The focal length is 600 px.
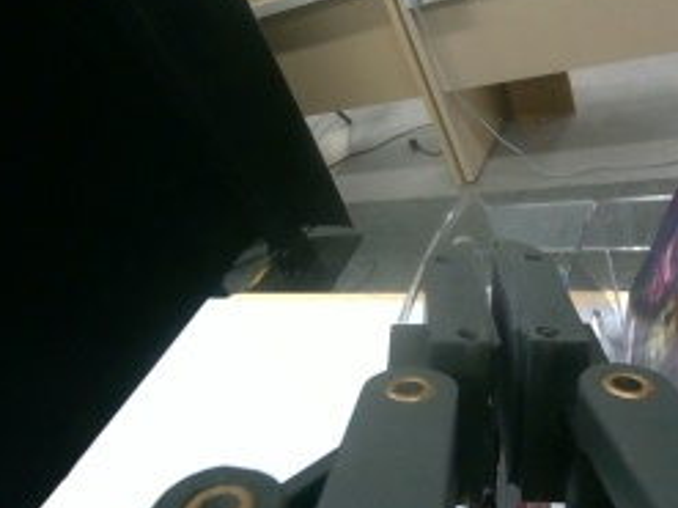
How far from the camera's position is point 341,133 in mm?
2590

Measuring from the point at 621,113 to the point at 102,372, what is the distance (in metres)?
1.642

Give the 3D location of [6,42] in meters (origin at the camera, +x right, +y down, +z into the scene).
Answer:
(-0.677, -0.438, 1.339)

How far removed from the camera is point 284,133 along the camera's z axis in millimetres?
1607

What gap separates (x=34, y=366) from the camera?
1.381 m

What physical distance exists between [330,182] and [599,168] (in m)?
0.770

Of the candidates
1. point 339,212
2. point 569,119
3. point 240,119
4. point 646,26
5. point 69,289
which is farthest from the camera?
point 569,119

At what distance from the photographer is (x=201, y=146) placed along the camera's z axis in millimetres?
1686

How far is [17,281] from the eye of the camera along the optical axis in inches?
53.58

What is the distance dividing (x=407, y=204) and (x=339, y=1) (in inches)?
25.44

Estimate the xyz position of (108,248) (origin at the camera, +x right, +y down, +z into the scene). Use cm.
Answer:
(-54.6, -1.4, 153.3)

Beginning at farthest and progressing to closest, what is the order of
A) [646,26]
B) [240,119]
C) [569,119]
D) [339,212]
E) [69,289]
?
[569,119]
[339,212]
[240,119]
[69,289]
[646,26]

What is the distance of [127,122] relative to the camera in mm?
1564

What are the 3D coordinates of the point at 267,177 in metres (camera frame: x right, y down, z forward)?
(-0.191, -0.215, 1.715)

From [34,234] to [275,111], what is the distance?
2.018ft

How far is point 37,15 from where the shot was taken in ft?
4.544

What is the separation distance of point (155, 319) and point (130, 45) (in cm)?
69.0

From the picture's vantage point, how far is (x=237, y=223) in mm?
1875

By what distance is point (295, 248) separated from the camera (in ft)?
5.926

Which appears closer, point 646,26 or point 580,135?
point 646,26

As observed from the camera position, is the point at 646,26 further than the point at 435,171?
No

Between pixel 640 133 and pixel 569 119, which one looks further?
pixel 569 119

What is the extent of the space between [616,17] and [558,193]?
494 mm
